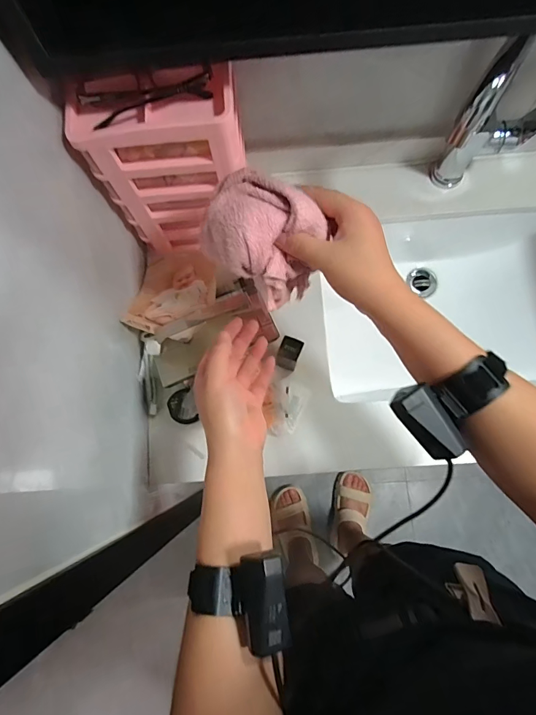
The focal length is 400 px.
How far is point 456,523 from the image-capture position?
130.0cm

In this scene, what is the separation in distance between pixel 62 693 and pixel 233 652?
1.364 meters

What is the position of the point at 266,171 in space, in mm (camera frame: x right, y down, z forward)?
(-2, -300, 651)

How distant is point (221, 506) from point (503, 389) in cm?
26.5

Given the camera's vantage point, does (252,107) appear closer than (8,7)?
No

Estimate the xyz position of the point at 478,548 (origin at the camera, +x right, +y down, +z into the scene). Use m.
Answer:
(0.655, 0.596, 1.259)

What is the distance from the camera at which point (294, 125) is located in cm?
63.0

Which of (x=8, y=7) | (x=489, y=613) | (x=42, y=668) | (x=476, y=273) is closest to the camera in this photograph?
(x=8, y=7)

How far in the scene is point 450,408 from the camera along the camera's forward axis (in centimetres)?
34.6

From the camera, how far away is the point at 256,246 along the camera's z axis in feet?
1.234

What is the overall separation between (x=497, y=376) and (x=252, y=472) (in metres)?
0.234

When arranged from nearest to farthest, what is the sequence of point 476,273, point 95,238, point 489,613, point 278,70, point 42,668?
point 489,613
point 95,238
point 278,70
point 476,273
point 42,668

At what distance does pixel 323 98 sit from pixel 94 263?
0.428 metres

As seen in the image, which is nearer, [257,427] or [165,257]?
[257,427]

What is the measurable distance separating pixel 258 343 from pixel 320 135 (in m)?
0.381

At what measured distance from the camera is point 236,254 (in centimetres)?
38.2

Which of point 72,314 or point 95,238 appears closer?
point 72,314

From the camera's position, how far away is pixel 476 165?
2.202ft

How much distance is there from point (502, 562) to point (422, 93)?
1.278 meters

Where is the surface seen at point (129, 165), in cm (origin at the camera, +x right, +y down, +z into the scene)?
(-15.4, -21.2, 44.7)

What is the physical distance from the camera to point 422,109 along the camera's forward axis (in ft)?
1.990

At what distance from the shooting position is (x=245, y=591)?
1.057ft

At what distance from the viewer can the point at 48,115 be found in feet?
1.287
